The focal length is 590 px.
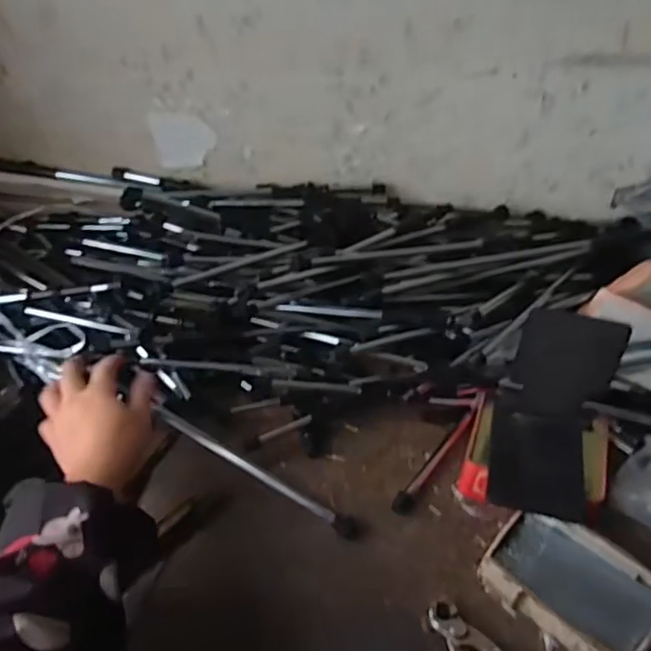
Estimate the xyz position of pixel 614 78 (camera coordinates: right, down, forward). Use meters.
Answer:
(0.316, -0.266, 0.681)

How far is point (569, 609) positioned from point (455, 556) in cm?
9.7

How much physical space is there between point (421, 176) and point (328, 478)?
0.405 m

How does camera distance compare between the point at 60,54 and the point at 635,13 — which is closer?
the point at 635,13

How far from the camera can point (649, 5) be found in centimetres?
62.9

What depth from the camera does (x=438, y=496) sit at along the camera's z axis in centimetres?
54.6

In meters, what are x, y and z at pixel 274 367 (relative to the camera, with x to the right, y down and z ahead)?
(-0.054, 0.047, 0.609)

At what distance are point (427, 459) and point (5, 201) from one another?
66.0 cm

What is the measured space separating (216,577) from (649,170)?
67.9 cm

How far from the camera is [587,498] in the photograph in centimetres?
49.4

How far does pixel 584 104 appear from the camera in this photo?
2.309 ft

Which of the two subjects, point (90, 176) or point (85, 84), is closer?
point (85, 84)

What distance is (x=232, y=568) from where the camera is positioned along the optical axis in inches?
19.07

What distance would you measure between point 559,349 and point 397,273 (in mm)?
217

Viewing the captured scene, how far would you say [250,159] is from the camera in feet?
2.505

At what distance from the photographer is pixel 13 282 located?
2.304 ft

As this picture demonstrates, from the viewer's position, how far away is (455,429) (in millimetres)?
596

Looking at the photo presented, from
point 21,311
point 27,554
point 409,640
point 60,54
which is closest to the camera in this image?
point 27,554

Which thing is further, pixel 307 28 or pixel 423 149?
pixel 423 149

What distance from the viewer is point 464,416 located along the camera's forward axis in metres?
0.606

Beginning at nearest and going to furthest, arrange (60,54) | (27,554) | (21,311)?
1. (27,554)
2. (21,311)
3. (60,54)

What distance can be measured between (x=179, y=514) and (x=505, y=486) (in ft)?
0.977

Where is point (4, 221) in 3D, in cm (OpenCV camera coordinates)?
(-41.2, -13.0, 75.9)
